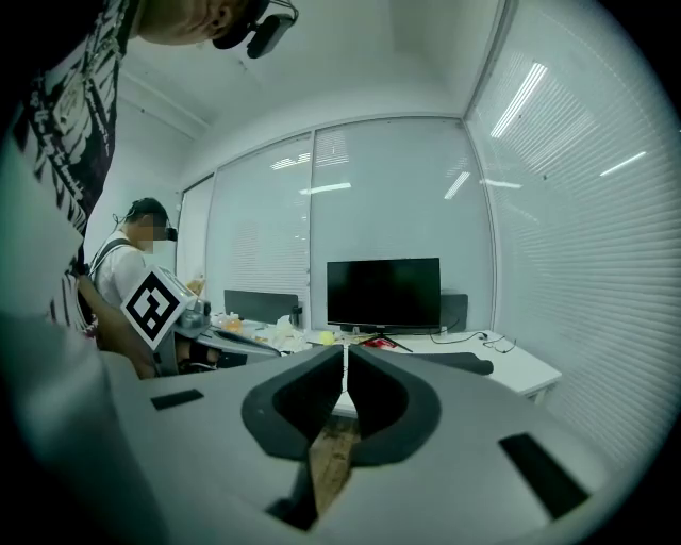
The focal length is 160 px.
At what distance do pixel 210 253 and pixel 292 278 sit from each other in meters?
1.08

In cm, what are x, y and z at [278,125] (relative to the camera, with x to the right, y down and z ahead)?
(-66.2, -145.2, 122.6)

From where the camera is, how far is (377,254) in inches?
39.70

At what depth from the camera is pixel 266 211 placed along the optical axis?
121.7 cm

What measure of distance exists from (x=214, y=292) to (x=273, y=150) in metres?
1.50

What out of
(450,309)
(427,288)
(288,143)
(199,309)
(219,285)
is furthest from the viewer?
(219,285)

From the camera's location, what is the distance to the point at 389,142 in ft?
3.23

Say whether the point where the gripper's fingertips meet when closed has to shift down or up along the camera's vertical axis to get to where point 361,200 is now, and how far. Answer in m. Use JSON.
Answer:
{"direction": "up", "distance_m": 0.516}

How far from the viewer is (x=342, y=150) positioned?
3.514 ft

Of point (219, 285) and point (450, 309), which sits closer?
point (450, 309)

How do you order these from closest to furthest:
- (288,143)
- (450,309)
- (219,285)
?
(450,309) → (288,143) → (219,285)

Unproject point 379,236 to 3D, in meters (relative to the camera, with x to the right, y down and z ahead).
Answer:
(0.227, -0.207, 1.005)

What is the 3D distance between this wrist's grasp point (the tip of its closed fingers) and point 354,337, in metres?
0.88

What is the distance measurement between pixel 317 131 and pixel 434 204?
1139 millimetres

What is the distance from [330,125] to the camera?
107.5 cm

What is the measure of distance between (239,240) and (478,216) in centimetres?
187.1

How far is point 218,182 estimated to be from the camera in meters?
1.41

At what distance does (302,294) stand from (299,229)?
1.552ft

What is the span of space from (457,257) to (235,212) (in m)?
1.85

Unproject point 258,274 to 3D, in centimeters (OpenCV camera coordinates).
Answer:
(-70.5, 4.1, 122.6)

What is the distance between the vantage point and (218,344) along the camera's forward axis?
0.14 meters

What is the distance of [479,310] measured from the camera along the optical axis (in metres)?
0.84

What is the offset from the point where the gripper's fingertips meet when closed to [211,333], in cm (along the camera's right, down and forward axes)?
(-15.6, 2.6, 4.9)

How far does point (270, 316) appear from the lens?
1.14 meters

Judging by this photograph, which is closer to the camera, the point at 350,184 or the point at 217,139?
the point at 350,184

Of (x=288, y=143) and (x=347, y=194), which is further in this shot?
(x=288, y=143)

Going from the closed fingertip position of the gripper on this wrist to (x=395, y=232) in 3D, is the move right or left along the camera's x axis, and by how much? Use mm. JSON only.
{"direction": "right", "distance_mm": 333}
